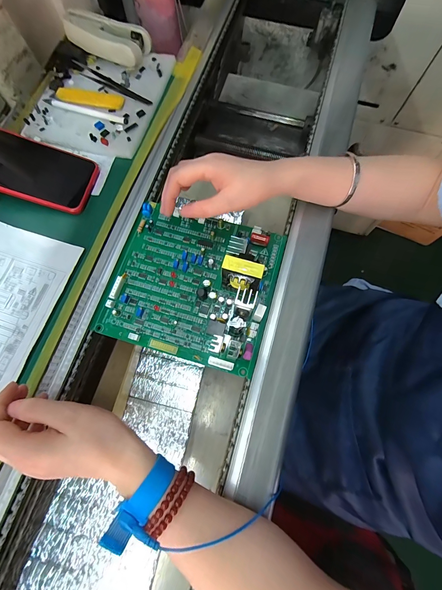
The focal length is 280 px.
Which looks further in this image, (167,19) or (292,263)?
(167,19)

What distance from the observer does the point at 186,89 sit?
1.348ft

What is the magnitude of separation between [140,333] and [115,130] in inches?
10.71

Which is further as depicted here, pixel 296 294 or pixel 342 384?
pixel 342 384

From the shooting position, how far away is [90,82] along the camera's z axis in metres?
0.397

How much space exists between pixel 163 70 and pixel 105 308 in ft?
1.146

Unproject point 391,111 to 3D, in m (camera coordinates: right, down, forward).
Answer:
(0.396, -0.427, 0.645)

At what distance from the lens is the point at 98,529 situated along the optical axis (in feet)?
1.105

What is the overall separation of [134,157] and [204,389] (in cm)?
32.5

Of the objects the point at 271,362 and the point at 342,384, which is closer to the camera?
the point at 271,362

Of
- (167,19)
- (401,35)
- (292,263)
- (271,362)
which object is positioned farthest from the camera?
(401,35)

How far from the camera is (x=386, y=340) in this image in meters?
0.342

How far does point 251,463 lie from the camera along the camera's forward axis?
261 millimetres

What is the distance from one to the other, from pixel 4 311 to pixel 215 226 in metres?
0.257

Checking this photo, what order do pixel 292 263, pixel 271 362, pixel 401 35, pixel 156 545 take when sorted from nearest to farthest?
pixel 156 545, pixel 271 362, pixel 292 263, pixel 401 35

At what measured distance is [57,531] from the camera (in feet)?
1.105

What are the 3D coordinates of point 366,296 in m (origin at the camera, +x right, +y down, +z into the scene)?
(0.229, 0.002, 0.435)

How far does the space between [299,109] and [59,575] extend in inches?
31.69

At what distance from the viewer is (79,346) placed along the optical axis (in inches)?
12.27

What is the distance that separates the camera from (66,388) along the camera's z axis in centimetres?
30.0

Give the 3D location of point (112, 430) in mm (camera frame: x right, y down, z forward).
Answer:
(-90, 112, 229)

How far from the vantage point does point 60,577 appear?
0.322 metres

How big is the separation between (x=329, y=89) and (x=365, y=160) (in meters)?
0.164
